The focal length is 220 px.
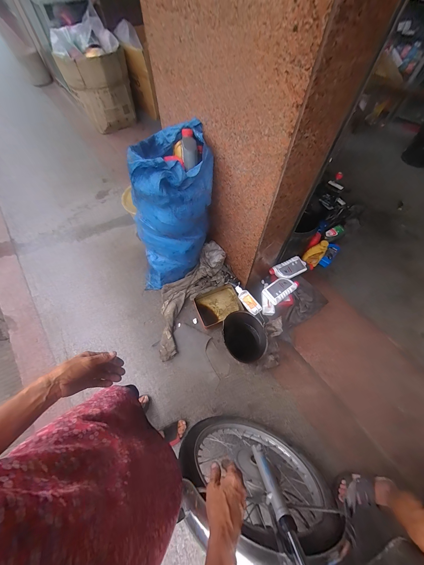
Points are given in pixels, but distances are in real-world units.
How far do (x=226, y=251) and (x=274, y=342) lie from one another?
0.62 meters

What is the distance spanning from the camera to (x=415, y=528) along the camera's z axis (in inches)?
25.16

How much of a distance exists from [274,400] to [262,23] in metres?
1.44

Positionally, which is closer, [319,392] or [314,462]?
[314,462]

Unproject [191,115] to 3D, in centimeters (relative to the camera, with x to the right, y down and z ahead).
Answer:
(-9.6, -77.7, 100.3)

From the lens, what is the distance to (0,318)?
1.64m

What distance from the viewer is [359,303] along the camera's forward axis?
1.41 metres

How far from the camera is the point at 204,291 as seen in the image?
54.49 inches

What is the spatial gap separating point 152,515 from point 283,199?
96.2 cm

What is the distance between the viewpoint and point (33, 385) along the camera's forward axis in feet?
1.24

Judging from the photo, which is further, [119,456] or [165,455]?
[165,455]

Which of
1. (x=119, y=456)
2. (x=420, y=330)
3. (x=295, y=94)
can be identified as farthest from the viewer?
(x=420, y=330)

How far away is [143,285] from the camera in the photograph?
148.6 centimetres

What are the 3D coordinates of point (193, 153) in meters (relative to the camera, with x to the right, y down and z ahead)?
(-0.081, -0.558, 0.934)

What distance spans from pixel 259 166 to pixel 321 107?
0.24m

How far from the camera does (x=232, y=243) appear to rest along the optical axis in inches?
48.25

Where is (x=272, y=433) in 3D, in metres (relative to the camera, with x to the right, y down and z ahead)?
(0.303, 0.753, 1.071)

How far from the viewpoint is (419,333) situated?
4.318 feet

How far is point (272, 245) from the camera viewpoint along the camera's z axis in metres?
1.14

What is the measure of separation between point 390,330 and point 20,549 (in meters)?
1.68

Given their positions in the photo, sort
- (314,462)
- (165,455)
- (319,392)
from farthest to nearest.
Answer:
1. (319,392)
2. (314,462)
3. (165,455)

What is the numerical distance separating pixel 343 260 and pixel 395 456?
1157 mm

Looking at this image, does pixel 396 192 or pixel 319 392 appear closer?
pixel 319 392
